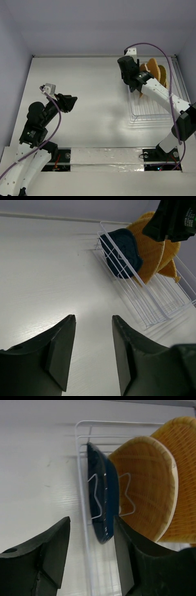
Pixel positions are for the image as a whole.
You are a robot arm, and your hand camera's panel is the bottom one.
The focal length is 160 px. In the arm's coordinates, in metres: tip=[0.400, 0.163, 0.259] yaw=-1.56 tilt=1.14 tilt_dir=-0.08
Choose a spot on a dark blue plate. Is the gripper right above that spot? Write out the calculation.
Dark blue plate: pixel (102, 502)
Where the gripper would land: (76, 532)
Error right in the picture ≈ 0.032 m
Error up in the picture ≈ 0.041 m
Picture right, in the arm's axes = (cos(yaw), sin(yaw)) = (cos(-1.56), sin(-1.56)) = (0.011, -1.000)
Picture up, in the arm's axes = (-sin(yaw), cos(yaw)) = (1.000, 0.011)
Move = error right · picture right + error up · picture up = 0.032 · (0.011, -1.000) + 0.041 · (1.000, 0.011) = (0.041, -0.032) m
New position = tip + move = (0.400, 0.163) + (0.041, -0.032) = (0.441, 0.131) m
Length of the move = √(0.041² + (-0.032)²) = 0.052 m
Lined up (within 0.02 m)? 0.052 ≥ 0.02, so no
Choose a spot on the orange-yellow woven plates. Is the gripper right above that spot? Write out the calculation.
Orange-yellow woven plates: pixel (145, 490)
Where the gripper would land: (76, 532)
Error right in the picture ≈ 0.118 m
Error up in the picture ≈ 0.071 m
Picture right, in the arm's axes = (cos(yaw), sin(yaw)) = (cos(-1.56), sin(-1.56)) = (0.011, -1.000)
Picture up, in the arm's axes = (-sin(yaw), cos(yaw)) = (1.000, 0.011)
Move = error right · picture right + error up · picture up = 0.118 · (0.011, -1.000) + 0.071 · (1.000, 0.011) = (0.072, -0.117) m
New position = tip + move = (0.400, 0.163) + (0.072, -0.117) = (0.472, 0.046) m
Length of the move = √(0.072² + (-0.117)²) = 0.137 m
Lined up (within 0.02 m)? 0.137 ≥ 0.02, so no
